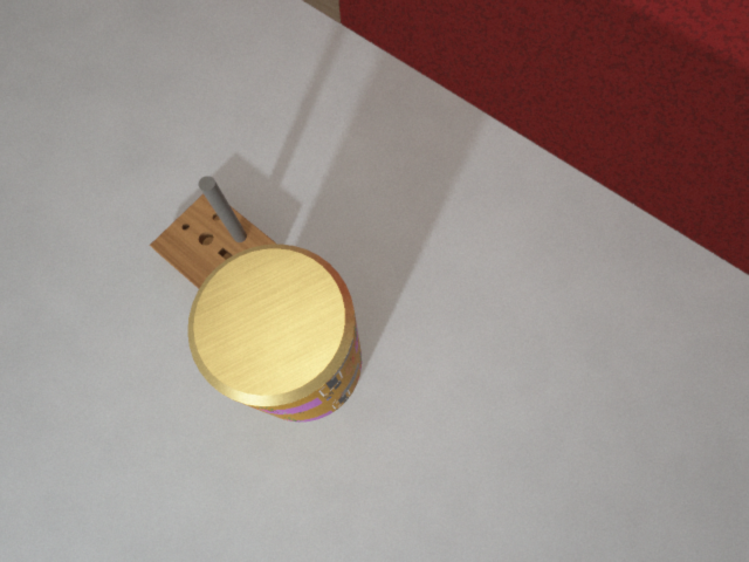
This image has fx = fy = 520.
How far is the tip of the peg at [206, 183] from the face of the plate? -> 6.9 centimetres
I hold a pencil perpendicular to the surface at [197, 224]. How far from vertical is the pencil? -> 0°
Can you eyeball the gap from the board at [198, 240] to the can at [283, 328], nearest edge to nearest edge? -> 2.6 centimetres
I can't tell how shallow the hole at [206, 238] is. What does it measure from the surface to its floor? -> 0.8 centimetres
